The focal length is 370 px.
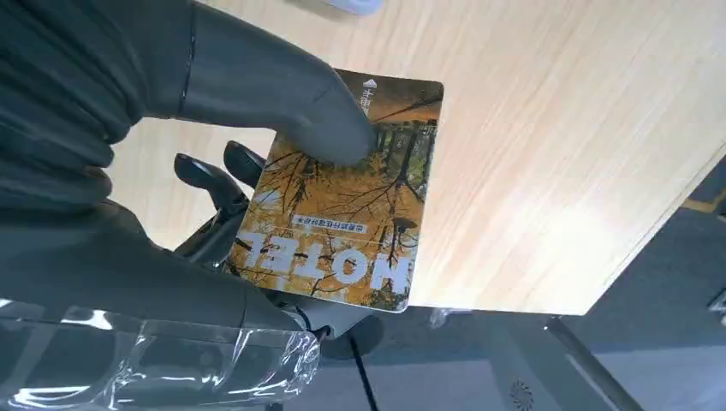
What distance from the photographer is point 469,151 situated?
0.298 metres

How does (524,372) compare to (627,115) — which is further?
(524,372)

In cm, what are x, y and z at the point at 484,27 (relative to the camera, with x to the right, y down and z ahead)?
(8.0, -12.1, 24.6)

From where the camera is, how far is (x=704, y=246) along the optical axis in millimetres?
2279

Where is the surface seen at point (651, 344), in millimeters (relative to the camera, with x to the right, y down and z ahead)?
(2197, 1037, 2791)

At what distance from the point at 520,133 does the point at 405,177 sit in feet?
0.763

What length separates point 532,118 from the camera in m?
0.301

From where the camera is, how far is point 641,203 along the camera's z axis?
1.350 ft

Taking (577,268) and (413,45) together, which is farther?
(577,268)

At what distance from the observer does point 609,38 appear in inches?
11.14

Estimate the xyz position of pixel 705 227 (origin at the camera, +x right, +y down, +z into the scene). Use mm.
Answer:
(2029, 110, 2173)

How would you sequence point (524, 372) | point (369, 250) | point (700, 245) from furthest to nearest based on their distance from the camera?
point (700, 245) → point (524, 372) → point (369, 250)

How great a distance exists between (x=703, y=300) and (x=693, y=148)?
319.9 cm

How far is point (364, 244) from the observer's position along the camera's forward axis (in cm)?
10.3

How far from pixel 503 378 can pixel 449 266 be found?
1.200m

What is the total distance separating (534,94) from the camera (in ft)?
0.948

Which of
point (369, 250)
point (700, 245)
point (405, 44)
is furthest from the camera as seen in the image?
point (700, 245)

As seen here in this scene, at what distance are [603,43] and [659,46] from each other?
0.064 m

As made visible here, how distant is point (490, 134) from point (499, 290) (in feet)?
0.655

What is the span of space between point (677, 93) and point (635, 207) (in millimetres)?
130

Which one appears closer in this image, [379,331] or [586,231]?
[586,231]

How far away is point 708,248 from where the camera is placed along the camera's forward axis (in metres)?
2.311

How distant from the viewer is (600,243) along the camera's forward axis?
0.428 meters
